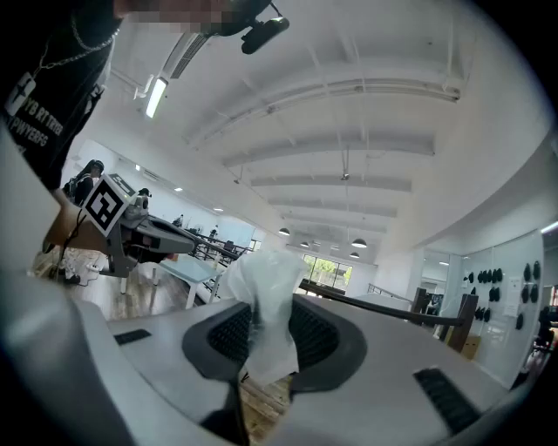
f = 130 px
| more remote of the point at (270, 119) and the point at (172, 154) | the point at (172, 154) |
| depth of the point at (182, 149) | 11.0 ft |
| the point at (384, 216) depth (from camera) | 12.7 ft |
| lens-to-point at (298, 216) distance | 20.5 ft |
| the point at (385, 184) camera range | 9.2 ft |
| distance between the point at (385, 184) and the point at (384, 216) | 5.2 ft |
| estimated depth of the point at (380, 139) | 5.9 ft |
